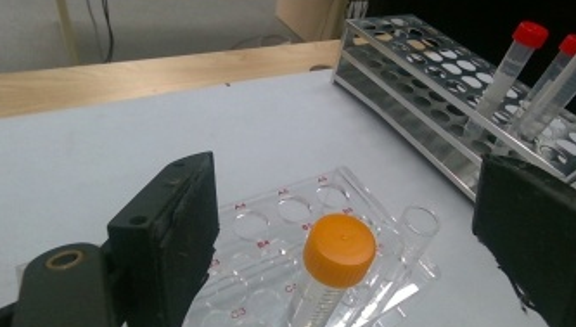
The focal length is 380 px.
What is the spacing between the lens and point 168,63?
43.9 cm

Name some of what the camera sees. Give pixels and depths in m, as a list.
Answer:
- red-capped tubes [519, 59]: 0.275 m

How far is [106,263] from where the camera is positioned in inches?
2.58

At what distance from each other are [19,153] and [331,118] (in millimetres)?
257

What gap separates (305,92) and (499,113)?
190 mm

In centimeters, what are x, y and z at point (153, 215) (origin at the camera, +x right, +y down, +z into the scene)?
(-2.4, 0.9, 6.7)

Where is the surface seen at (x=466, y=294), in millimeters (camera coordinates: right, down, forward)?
(121, 89, 246)

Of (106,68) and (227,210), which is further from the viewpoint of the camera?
(106,68)

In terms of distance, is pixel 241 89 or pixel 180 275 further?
pixel 241 89

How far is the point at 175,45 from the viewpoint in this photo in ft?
6.253

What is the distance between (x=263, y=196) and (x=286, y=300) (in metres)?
0.055

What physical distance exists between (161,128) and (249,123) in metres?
0.076

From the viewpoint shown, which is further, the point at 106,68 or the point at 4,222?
the point at 106,68

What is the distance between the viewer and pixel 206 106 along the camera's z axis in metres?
0.355

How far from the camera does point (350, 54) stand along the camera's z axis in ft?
1.278

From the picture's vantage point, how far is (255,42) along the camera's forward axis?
209.4cm

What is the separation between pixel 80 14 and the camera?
1690 millimetres

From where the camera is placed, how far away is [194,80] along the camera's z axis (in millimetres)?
423
